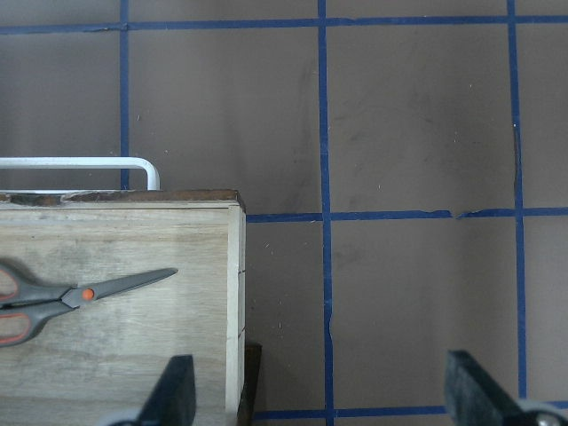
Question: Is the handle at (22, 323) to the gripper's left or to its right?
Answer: left

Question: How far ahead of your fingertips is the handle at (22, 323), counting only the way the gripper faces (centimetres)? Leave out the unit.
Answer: 20.8

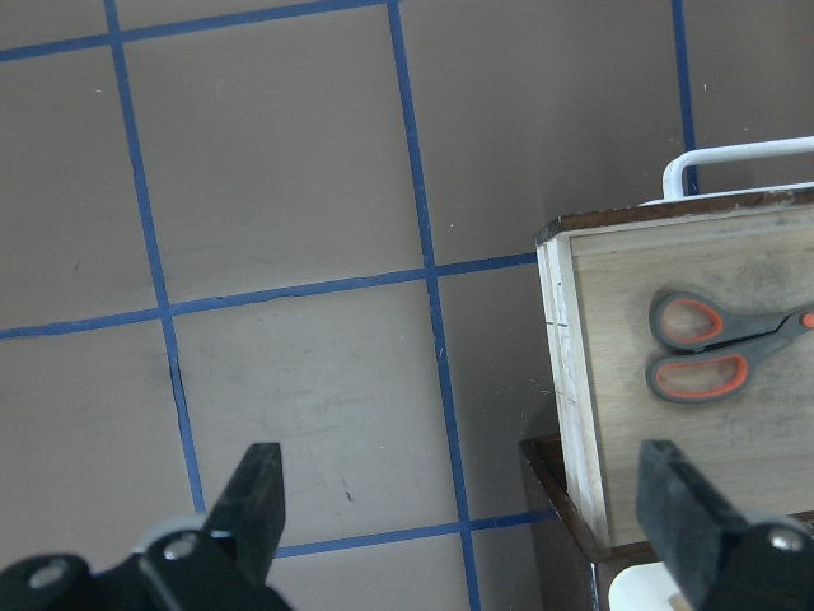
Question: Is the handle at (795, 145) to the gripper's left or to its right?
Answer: right

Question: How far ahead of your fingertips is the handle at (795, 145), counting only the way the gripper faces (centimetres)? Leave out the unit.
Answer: 25.0

